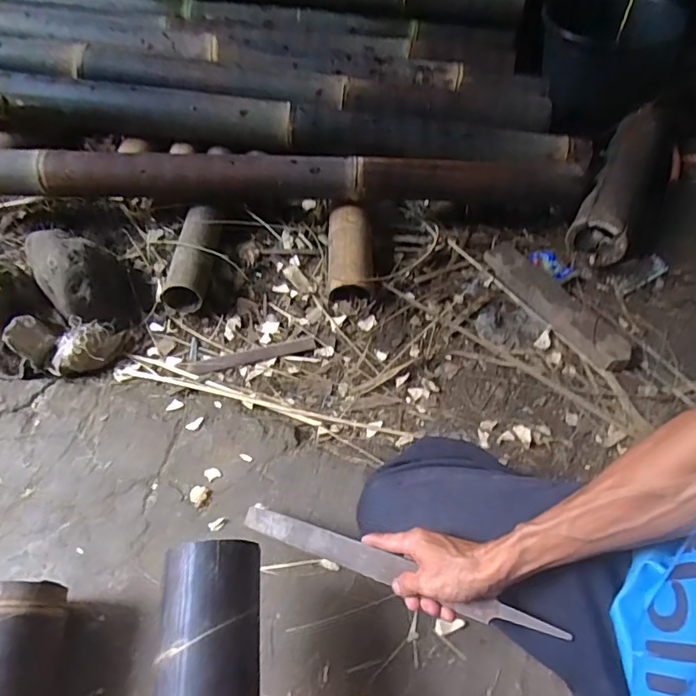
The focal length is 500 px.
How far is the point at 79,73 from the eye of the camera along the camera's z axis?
35.81 inches

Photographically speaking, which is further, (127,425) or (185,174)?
(185,174)

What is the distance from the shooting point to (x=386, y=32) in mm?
1033

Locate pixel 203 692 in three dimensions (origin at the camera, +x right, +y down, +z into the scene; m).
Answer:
(-0.114, 0.271, 0.395)

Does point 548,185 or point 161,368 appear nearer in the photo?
point 161,368

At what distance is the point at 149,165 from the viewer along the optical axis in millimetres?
807

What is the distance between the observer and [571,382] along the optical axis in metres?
0.78

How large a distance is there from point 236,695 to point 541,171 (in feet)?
2.88

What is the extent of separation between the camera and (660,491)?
0.35 m

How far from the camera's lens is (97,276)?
0.77m

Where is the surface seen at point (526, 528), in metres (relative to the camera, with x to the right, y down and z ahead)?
(0.144, 0.145, 0.405)

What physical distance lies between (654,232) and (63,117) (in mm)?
1118

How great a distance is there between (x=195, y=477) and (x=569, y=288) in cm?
69.0

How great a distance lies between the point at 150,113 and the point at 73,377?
47.8 cm

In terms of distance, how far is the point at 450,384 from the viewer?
782 mm

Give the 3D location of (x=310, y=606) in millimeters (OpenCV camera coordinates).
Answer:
(-43, 298, 578)

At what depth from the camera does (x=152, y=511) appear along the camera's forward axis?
632 millimetres

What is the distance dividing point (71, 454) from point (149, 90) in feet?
2.08

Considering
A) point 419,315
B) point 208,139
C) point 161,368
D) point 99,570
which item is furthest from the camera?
point 208,139

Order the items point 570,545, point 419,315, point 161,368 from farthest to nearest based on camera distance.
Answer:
point 419,315
point 161,368
point 570,545

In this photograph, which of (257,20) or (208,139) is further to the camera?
(257,20)

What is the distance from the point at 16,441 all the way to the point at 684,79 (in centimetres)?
162.2

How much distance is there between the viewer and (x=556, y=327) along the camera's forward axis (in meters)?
0.83
